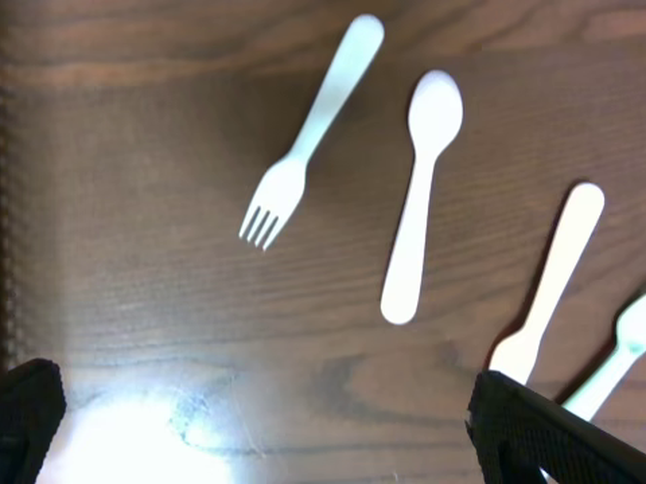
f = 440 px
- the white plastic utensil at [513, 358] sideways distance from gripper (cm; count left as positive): -15.4
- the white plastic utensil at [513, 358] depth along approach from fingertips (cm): 14.3
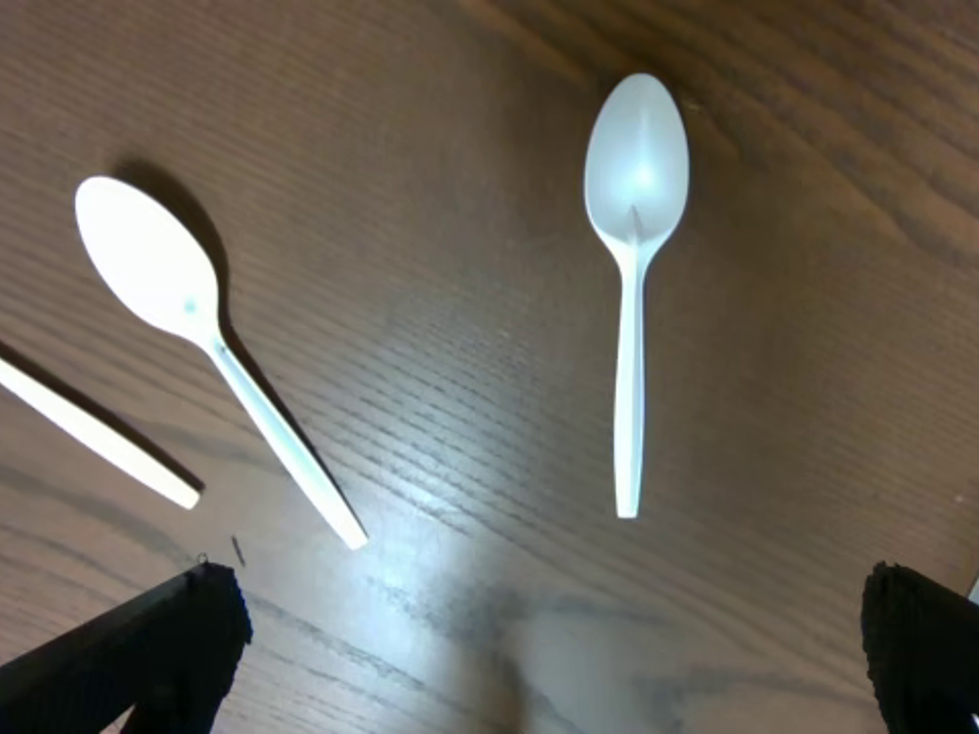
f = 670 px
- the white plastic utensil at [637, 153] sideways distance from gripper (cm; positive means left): -3.4
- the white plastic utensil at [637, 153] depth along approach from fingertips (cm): 17.7
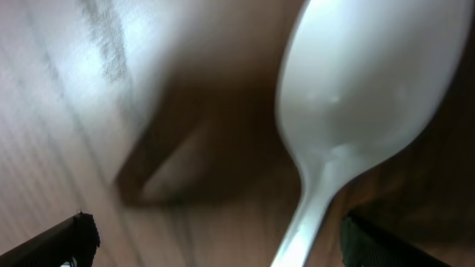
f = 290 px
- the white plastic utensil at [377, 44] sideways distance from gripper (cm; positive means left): -3.7
